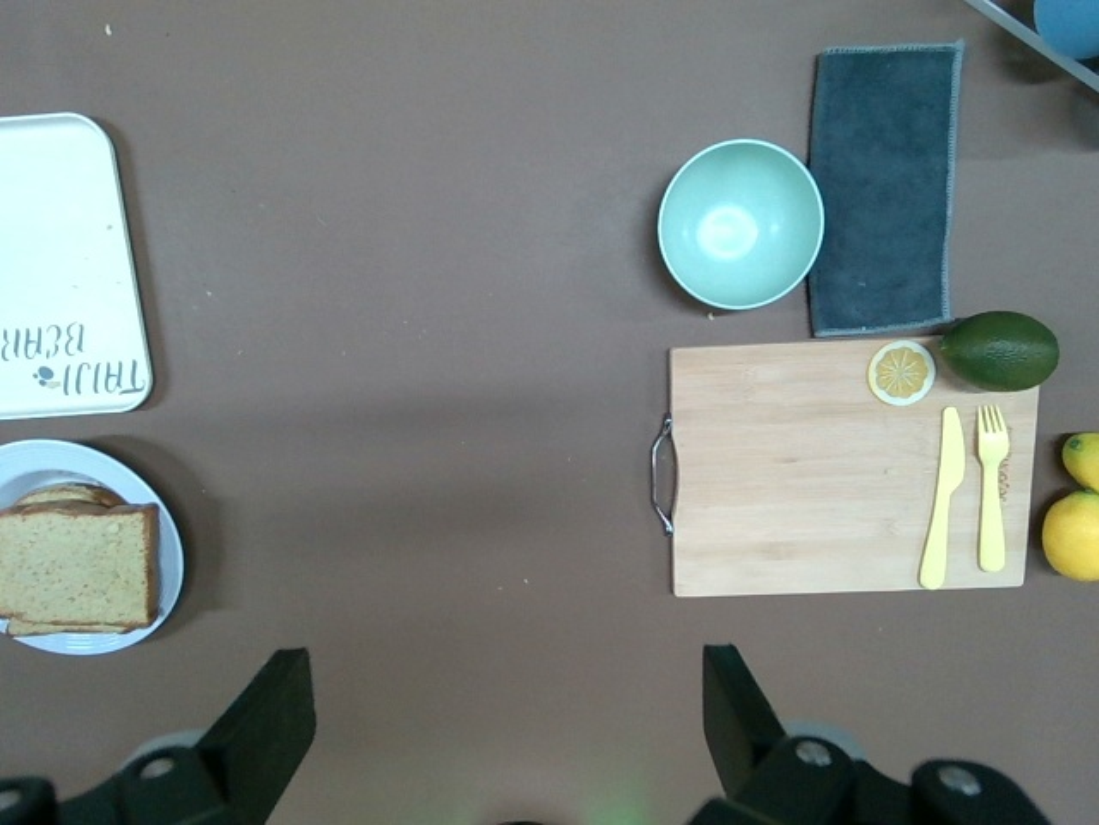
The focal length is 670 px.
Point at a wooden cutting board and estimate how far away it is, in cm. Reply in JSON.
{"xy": [807, 476], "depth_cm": 61.1}
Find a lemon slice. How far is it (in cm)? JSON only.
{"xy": [902, 368], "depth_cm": 58.8}
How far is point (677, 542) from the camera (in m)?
0.626
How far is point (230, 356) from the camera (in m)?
0.620
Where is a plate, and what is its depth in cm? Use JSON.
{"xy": [43, 463], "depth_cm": 61.9}
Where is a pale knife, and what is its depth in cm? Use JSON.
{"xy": [952, 451], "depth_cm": 60.0}
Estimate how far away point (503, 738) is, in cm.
67.6
